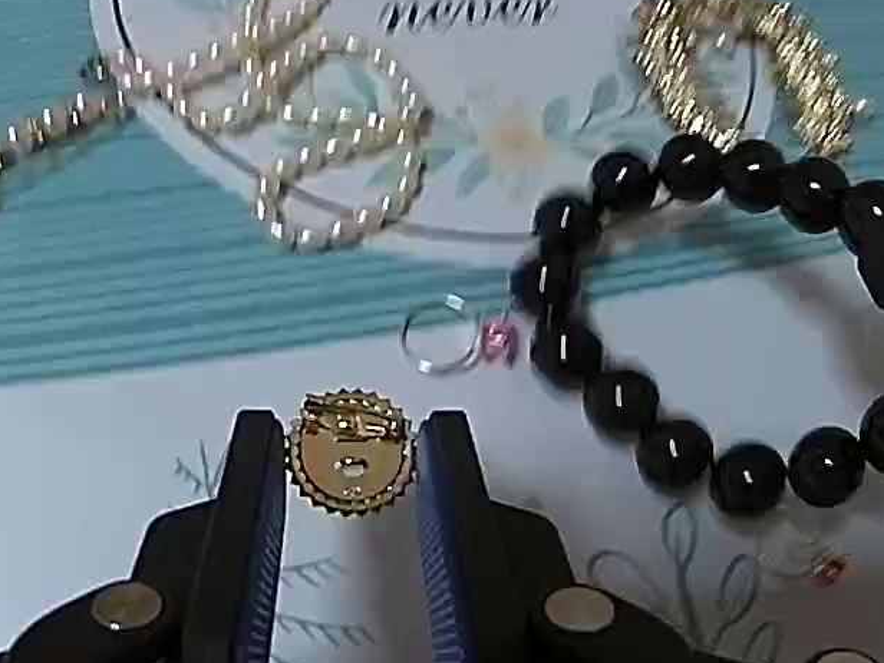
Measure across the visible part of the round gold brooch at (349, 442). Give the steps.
True size: about 1.9 cm
Edge pixels: (349, 389), (349, 517)
Size in the image = 517 - 389 = 128 px
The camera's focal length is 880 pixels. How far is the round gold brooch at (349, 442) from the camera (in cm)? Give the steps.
Distance = focal length * true size / size in the image = 880 * 1.9 / 128 = 13.1 cm
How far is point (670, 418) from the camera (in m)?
0.174
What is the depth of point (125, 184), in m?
0.197
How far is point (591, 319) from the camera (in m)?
0.186
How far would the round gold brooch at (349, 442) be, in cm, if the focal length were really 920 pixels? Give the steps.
Distance = focal length * true size / size in the image = 920 * 1.9 / 128 = 13.7 cm
